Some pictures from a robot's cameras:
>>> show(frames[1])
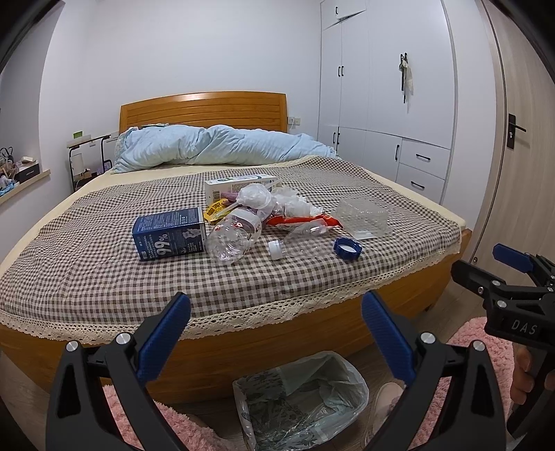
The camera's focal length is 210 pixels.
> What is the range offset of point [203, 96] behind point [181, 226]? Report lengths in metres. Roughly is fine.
1.4
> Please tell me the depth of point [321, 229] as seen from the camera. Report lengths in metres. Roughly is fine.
0.4
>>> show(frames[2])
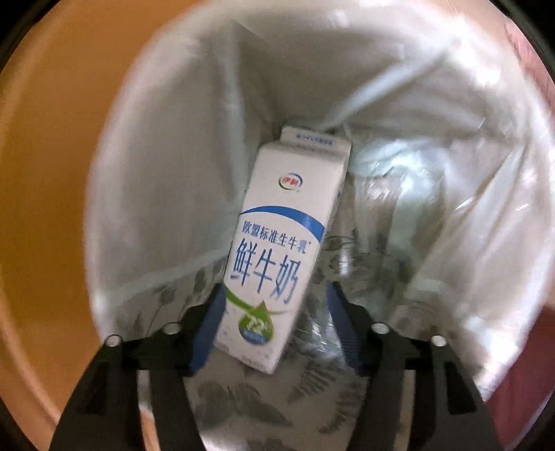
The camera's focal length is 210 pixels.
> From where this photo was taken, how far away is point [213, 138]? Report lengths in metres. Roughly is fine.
0.1
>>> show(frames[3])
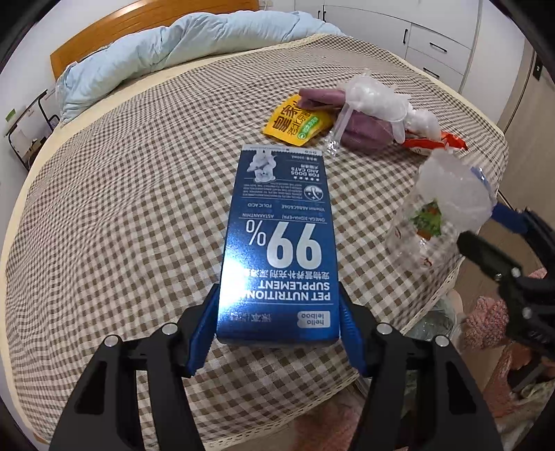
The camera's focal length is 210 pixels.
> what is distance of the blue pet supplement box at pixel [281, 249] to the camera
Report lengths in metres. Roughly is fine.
0.1
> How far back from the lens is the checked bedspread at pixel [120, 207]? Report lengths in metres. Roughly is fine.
0.2
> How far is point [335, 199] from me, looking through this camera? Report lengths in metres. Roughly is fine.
0.2
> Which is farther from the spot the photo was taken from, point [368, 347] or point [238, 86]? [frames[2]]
point [238, 86]
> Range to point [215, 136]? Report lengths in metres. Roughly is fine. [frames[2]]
0.1
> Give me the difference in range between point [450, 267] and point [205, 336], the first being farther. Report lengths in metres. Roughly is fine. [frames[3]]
0.1
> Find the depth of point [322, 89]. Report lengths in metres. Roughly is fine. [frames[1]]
2.1
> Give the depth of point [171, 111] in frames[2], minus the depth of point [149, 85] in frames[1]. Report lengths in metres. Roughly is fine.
-1.4
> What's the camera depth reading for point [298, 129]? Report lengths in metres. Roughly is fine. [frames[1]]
2.3
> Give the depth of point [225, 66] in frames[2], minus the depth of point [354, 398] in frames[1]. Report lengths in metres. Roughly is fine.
-0.3
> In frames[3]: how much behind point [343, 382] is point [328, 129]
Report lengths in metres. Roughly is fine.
0.1
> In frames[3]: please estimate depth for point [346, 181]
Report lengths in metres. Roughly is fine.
0.2
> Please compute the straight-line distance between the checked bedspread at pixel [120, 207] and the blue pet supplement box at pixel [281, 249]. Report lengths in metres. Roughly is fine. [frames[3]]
0.2
